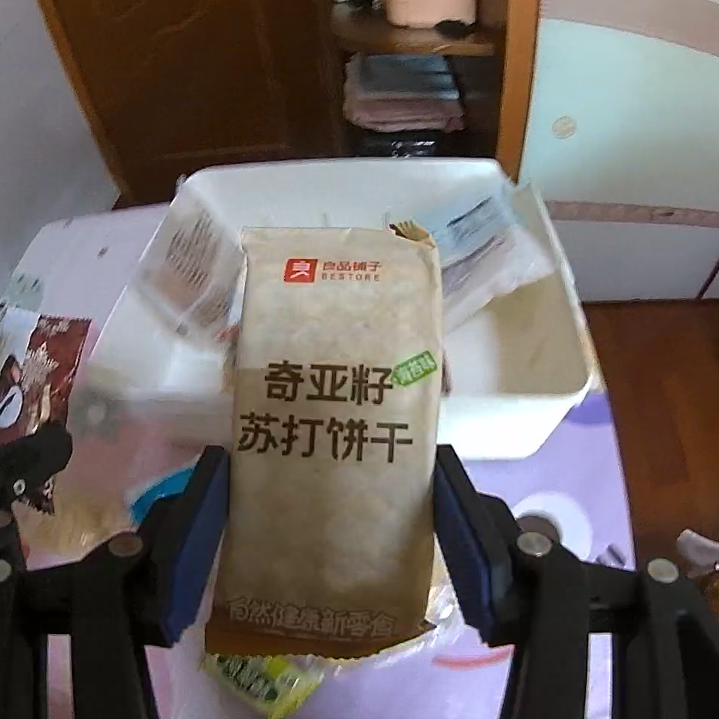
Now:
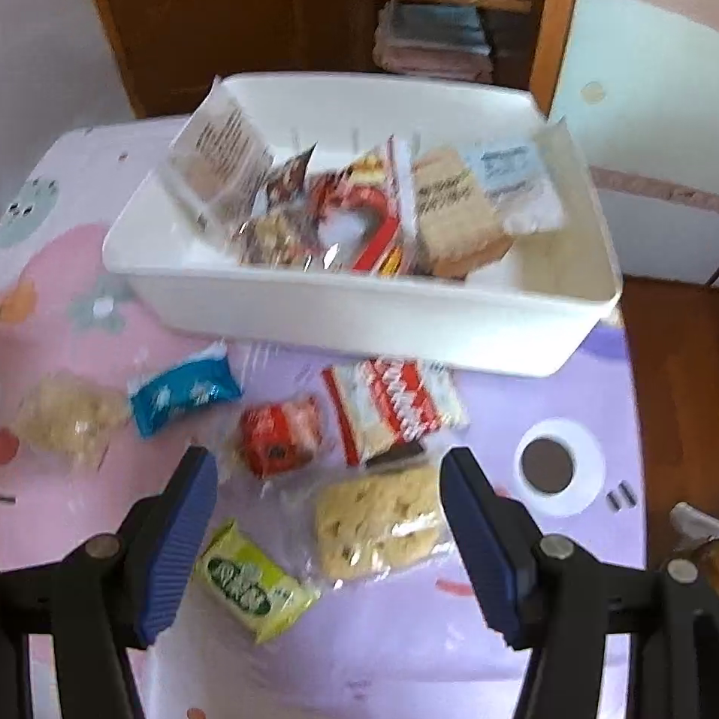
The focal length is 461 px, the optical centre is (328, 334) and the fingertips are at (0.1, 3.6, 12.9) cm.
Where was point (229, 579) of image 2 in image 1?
[238, 670]
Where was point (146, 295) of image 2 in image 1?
[136, 405]
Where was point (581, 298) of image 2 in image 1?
[554, 394]
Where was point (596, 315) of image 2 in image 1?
[571, 403]
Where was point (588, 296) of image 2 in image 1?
[561, 390]
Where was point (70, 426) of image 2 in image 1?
[76, 536]
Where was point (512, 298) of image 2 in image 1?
[491, 400]
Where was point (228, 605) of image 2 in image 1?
[239, 694]
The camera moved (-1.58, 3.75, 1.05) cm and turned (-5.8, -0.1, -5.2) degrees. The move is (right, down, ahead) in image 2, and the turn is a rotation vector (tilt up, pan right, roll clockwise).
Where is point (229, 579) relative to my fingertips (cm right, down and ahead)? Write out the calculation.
Same point in image 1: (238, 670)
Lens distortion: too large to triangulate
Estimated depth ≈ 23.3 cm
Right of the camera ≈ -5.7 cm
Down from the camera ≈ 14.0 cm
Offset = (right, down, depth) − fingertips = (-5.7, 14.0, 23.3) − (0.1, 3.6, 12.9) = (-5.8, 10.4, 10.4) cm
Would closing now pinch that exact spot? no
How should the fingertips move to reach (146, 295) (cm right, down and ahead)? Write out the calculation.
Same point in image 1: (136, 405)
Lens distortion: too large to triangulate
Estimated depth ≈ 28.5 cm
Right of the camera ≈ -11.9 cm
Down from the camera ≈ -2.6 cm
Offset = (right, down, depth) − fingertips = (-11.9, -2.6, 28.5) − (0.1, 3.6, 12.9) = (-12.0, -6.2, 15.6) cm
Would closing now pinch that exact spot? no
